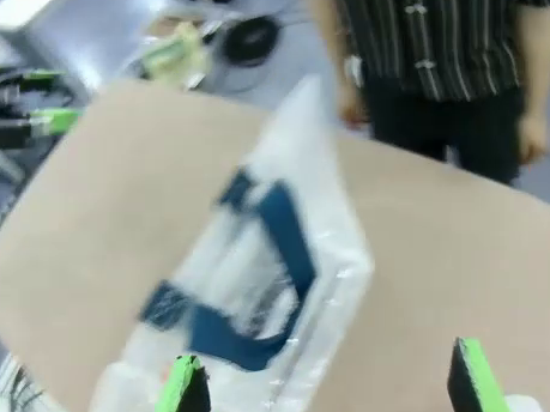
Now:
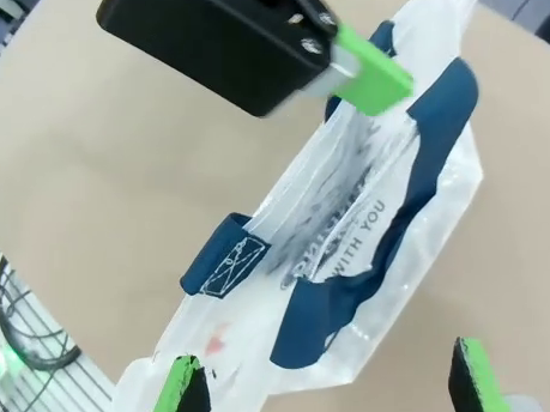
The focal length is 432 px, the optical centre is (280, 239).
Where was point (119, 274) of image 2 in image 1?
[107, 376]
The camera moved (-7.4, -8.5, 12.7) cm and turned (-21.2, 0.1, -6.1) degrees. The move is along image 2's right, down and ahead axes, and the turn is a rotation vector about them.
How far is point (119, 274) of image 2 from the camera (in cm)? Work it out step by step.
Match in image 1: (107, 376)
Lens distortion: too large to triangulate
Estimated depth ≈ 44.6 cm
